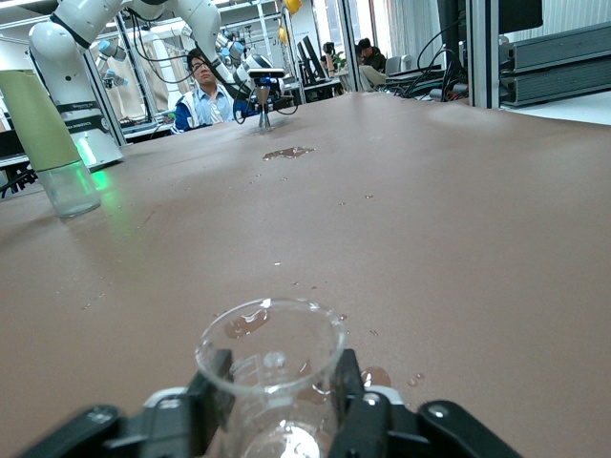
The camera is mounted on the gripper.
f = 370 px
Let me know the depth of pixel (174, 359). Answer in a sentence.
The photo places pixel (174, 359) at a depth of 22.5 cm.
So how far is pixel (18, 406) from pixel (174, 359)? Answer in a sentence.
The direct distance between pixel (18, 406) and pixel (174, 359) works out to 9.1 cm.
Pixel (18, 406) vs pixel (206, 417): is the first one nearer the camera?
nope
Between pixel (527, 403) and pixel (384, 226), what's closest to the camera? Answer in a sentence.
Comparing pixel (527, 403) and pixel (384, 226), the smaller distance from the camera belongs to pixel (527, 403).
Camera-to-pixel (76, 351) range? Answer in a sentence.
The camera sees pixel (76, 351) at a depth of 25.3 cm.
